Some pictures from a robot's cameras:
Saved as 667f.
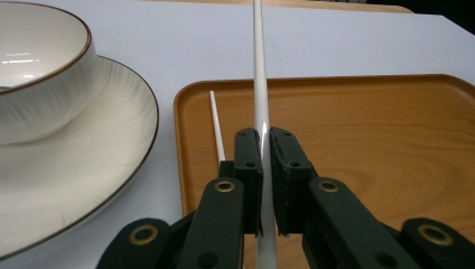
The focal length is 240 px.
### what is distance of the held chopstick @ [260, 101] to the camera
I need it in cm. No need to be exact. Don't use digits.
twelve centimetres

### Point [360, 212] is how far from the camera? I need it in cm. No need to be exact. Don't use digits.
six centimetres

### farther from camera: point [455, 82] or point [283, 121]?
point [455, 82]

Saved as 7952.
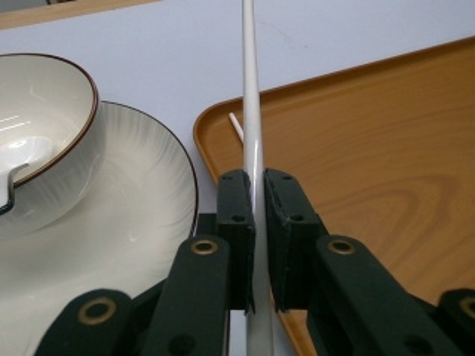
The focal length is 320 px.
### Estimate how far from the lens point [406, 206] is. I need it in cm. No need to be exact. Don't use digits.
twenty-one centimetres

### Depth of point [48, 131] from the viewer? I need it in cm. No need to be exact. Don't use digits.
twenty centimetres

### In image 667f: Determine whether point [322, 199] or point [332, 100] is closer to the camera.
point [322, 199]

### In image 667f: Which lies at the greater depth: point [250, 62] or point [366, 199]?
point [250, 62]

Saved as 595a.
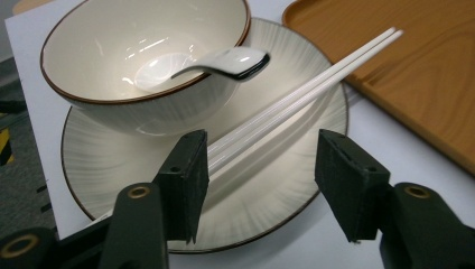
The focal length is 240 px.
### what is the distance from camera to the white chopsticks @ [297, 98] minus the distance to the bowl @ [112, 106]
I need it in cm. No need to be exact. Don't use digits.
five centimetres

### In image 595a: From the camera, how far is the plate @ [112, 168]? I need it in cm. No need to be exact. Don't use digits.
sixteen centimetres

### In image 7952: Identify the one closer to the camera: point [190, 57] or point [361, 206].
point [361, 206]

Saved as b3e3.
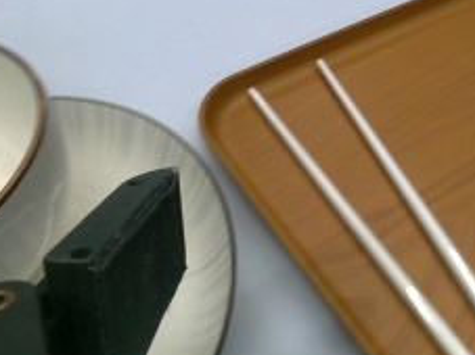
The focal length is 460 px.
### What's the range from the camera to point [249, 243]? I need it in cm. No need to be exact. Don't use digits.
nineteen centimetres

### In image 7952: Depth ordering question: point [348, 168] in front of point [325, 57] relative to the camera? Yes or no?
yes

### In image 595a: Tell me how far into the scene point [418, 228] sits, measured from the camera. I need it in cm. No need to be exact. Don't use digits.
five centimetres

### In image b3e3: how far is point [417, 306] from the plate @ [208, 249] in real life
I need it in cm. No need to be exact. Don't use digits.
eight centimetres

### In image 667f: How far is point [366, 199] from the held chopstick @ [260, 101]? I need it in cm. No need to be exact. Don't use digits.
thirteen centimetres

